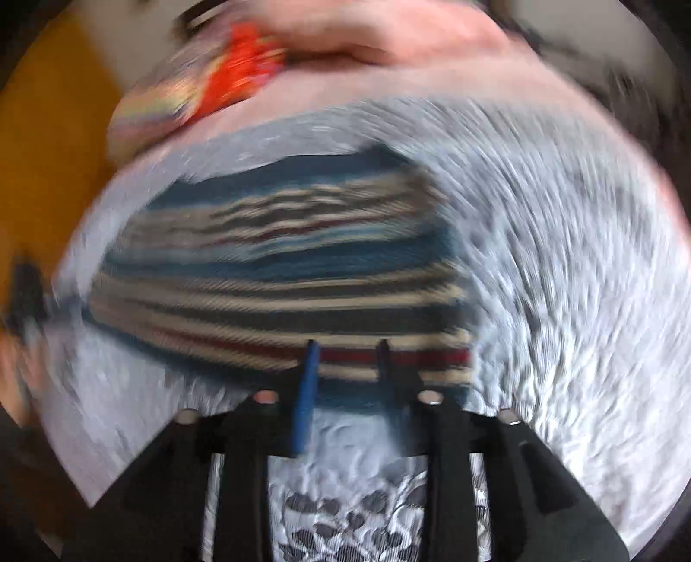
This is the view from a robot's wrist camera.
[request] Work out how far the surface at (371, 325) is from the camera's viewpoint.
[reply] 19.5 centimeters
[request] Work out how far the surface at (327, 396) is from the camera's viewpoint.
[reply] 18.0 centimeters
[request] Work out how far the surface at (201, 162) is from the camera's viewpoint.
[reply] 43.2 centimeters
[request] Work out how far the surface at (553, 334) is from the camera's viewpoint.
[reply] 16.6 centimeters
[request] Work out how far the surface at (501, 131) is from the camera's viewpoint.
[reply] 28.6 centimeters
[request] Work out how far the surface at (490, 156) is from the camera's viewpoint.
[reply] 26.6 centimeters
